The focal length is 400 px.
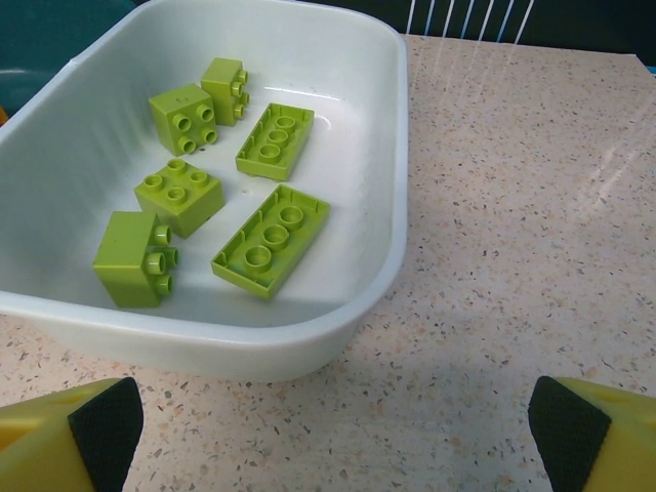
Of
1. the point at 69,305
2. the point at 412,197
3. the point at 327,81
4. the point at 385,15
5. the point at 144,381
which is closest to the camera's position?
the point at 69,305

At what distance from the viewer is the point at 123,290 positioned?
0.565 feet

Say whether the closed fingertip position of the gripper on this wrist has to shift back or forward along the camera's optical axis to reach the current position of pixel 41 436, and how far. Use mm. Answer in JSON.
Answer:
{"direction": "back", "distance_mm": 29}

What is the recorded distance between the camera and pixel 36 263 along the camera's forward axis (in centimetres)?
17.9

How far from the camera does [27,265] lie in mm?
173

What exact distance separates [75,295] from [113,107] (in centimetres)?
10.8

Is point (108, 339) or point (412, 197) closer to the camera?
point (108, 339)

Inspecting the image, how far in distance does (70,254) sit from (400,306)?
0.164 m

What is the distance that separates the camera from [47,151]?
0.181m

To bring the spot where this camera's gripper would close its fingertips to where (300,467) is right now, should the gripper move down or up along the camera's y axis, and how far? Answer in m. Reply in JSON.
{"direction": "down", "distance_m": 0.047}

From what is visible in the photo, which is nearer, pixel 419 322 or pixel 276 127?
pixel 419 322

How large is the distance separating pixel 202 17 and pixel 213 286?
187 millimetres

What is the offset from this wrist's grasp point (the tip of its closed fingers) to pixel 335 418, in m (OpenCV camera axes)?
(0.001, 0.034, 0.069)

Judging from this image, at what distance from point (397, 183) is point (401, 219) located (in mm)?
19

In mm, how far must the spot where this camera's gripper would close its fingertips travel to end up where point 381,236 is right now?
76

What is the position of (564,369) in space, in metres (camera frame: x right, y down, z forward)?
(0.107, 0.054, 0.181)

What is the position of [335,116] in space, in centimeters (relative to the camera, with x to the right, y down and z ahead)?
(0.4, -9.6, 28.8)

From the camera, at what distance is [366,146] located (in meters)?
0.258

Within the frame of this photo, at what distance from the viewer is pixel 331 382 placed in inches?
6.74

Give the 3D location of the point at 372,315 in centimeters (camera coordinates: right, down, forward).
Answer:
(2.1, 3.1, 19.3)

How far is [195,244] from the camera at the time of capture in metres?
0.209

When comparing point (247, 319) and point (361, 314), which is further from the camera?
point (247, 319)

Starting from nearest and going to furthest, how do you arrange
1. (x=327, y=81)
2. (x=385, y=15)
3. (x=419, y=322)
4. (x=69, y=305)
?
1. (x=69, y=305)
2. (x=419, y=322)
3. (x=327, y=81)
4. (x=385, y=15)

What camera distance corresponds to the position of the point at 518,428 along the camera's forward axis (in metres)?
0.163

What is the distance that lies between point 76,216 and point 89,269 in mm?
30

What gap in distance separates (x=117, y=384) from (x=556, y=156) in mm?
302

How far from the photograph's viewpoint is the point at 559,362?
7.20 inches
